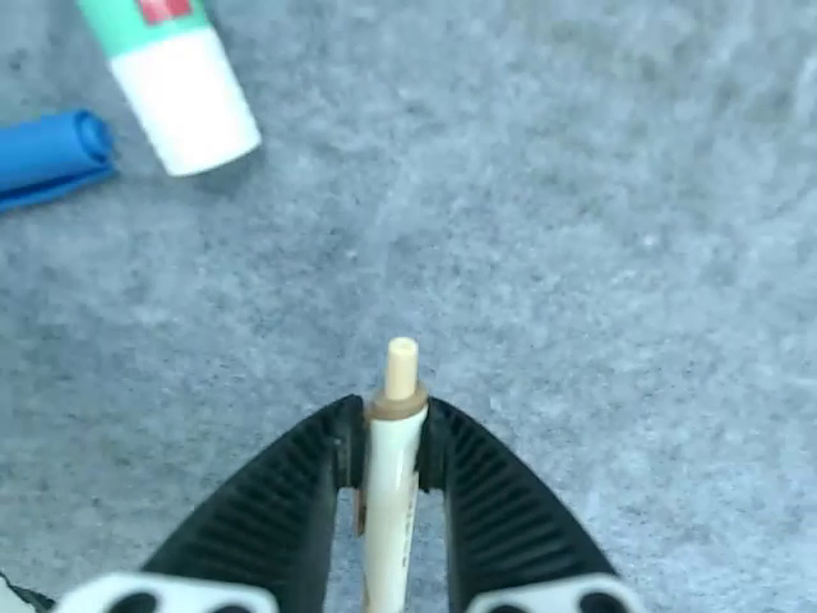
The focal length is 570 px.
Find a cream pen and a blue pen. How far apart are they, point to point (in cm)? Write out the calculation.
Cream pen: pixel (398, 383), depth ~ 11.9 cm
Blue pen: pixel (46, 152), depth ~ 12.1 cm
Offset across the image ~ 8.9 cm
Depth offset = 12.1 - 11.9 = 0.2 cm
Total distance = sqrt(offset across the image**2 + depth offset**2) = sqrt(8.9**2 + 0.2**2) = 8.9 cm
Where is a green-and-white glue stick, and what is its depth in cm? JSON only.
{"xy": [174, 70], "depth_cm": 10.6}
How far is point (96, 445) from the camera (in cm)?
17.4
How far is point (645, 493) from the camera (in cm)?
17.9
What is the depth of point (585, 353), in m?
0.155
